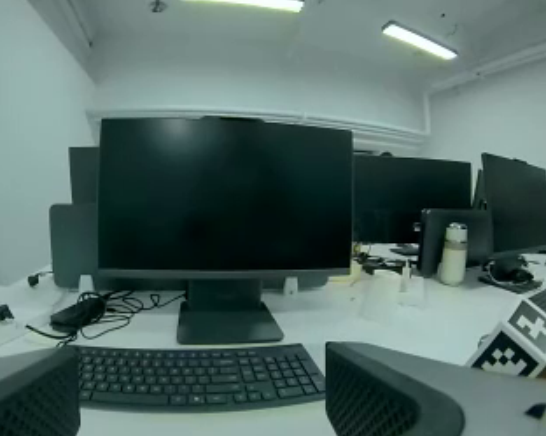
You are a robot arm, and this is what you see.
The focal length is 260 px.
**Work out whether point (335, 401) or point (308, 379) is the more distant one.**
point (308, 379)

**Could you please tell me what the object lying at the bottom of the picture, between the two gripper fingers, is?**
It is a black computer keyboard.

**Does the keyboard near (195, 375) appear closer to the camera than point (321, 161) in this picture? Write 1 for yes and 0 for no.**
1

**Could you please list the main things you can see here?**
Monitors, keyboard, cables, bottle, patterned cube, gripper fingers, ceiling lights

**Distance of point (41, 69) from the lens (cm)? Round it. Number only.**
147

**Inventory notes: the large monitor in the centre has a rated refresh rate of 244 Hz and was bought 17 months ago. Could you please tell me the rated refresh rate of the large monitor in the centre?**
The large monitor in the centre has a rated refresh rate of 244 Hz.

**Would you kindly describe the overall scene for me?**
This is a white-walled office with a long white desk holding several dark screens, all apparently switched off. Cables and assorted small items are scattered across the desk, and lights shine from the ceiling. Two dark gripper fingers reach in from the bottom of the view.

